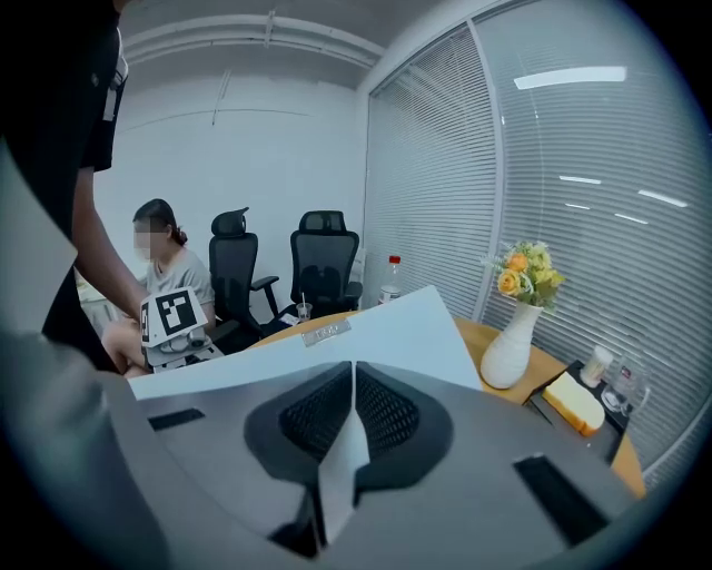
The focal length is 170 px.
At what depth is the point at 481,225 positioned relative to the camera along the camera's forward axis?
0.62m

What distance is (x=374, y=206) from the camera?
132.6 centimetres

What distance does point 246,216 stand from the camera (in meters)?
1.23

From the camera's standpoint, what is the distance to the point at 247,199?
1.21 m

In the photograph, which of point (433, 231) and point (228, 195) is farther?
point (228, 195)

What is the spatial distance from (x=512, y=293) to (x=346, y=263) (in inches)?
40.52

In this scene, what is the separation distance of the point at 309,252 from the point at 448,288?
3.135 ft

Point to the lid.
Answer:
(378,333)

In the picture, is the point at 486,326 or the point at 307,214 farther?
the point at 307,214

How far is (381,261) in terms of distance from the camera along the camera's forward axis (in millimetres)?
1325

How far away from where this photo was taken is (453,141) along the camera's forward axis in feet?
2.10

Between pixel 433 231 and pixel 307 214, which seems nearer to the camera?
pixel 433 231

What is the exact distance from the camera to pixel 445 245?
80.2cm

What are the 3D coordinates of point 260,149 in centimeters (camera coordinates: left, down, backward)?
(84.9, -112.5, -112.8)

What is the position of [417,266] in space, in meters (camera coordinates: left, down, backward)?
(-0.364, -0.073, -0.991)

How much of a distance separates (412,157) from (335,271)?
0.92m

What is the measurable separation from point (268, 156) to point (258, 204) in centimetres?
44.1

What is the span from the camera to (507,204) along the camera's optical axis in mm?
502
